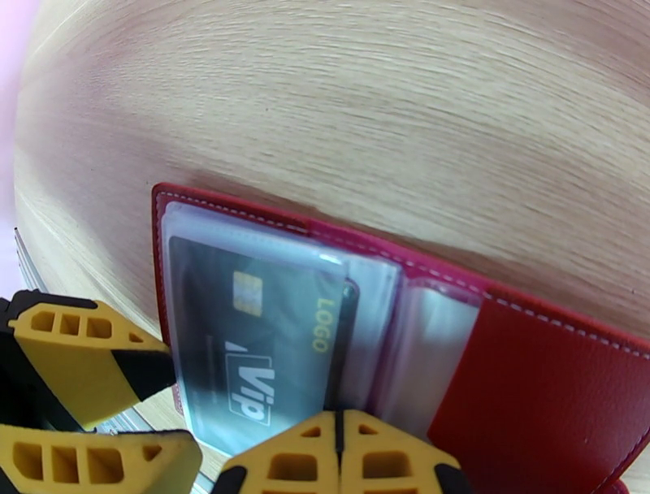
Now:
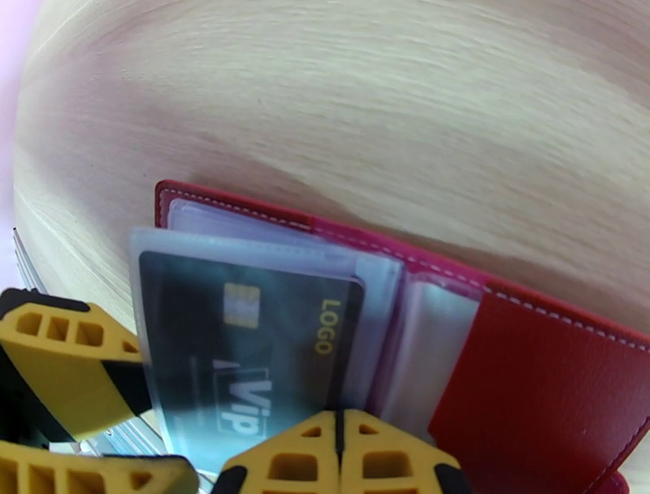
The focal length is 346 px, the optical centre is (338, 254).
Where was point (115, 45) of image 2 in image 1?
[114, 47]
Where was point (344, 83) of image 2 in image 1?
[355, 92]
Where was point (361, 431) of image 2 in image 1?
on the gripper
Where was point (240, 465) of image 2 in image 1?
on the gripper
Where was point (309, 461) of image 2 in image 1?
on the gripper
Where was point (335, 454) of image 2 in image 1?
on the gripper
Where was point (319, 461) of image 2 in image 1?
on the gripper
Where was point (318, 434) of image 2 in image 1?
on the gripper
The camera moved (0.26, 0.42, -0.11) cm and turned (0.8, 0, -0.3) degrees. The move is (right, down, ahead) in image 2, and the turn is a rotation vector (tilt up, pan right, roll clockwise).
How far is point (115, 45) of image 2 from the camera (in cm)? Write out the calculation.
Same point in image 1: (114, 47)
Lens distortion: too large to triangulate
Depth by eye ≈ 11.2 cm
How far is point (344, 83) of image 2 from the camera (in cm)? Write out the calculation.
Same point in image 1: (355, 92)
Lens distortion: too large to triangulate
Depth by eye ≈ 7.2 cm
